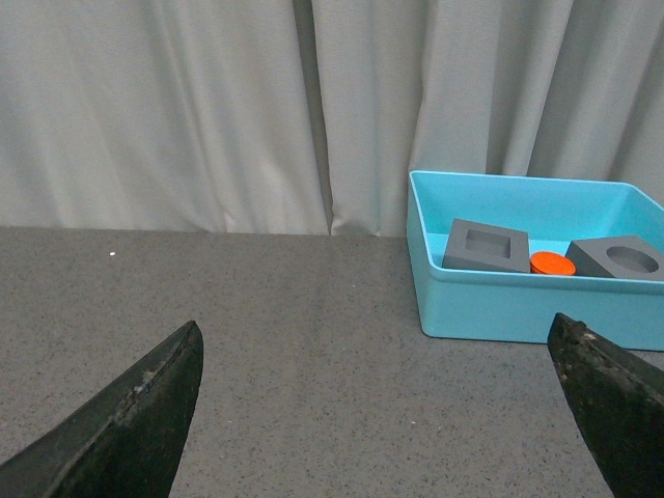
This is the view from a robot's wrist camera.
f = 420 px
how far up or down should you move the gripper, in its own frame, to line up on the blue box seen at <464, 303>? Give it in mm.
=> Down by 190mm.
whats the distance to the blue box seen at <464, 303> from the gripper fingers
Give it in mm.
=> Around 352mm.
